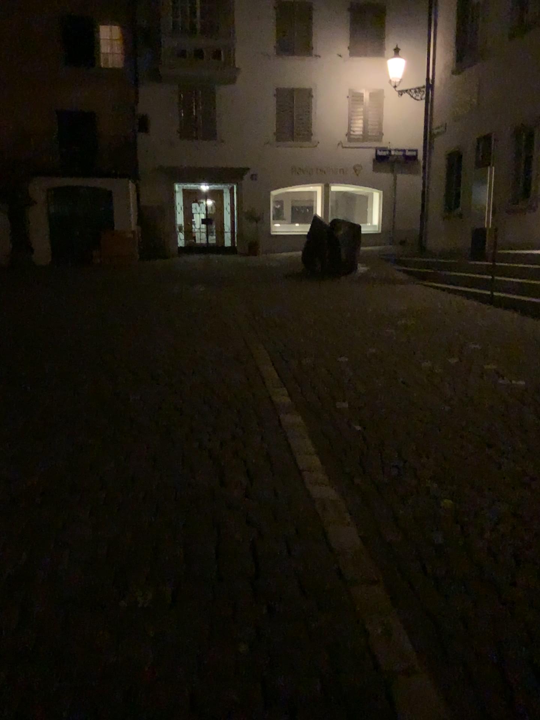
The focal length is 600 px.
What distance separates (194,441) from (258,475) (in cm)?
57

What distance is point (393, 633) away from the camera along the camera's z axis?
193 cm

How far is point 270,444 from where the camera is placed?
3.48 meters

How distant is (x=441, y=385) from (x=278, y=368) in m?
1.32

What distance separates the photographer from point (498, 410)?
3.95 m

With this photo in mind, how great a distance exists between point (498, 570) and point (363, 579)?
1.71 feet

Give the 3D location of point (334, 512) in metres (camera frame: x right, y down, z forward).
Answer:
(0.30, 0.72, 2.70)

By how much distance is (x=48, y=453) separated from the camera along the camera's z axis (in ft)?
10.7

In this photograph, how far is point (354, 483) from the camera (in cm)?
300

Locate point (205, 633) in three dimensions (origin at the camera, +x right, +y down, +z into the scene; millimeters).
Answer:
(-206, 909, 1933)

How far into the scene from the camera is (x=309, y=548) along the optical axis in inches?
94.9

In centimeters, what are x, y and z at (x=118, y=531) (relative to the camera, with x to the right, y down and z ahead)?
(-63, 75, 249)

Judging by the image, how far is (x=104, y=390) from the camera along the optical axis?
4379mm

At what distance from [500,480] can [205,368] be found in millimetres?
2668

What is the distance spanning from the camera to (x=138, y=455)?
3268 millimetres

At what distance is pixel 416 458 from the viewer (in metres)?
3.27
